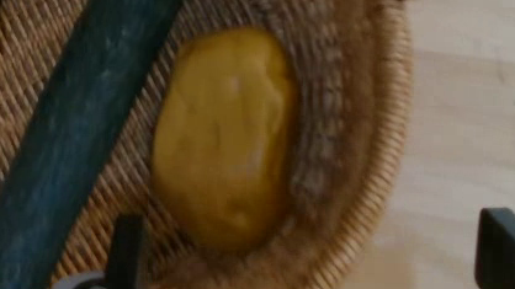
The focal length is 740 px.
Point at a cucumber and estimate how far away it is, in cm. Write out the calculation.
Position in the image: (122, 28)
Opposite edges: (30, 121), (108, 159)
Apparent size = √((108 - 30)² + (159 - 121)²) = 87 px
Physical size ≈ 3.7 cm
Depth = focal length × physical size / apparent size = 740 × 3.7 / 87 = 31.5 cm
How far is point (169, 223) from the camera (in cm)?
34.3
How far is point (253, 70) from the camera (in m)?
0.296
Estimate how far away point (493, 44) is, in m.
0.340
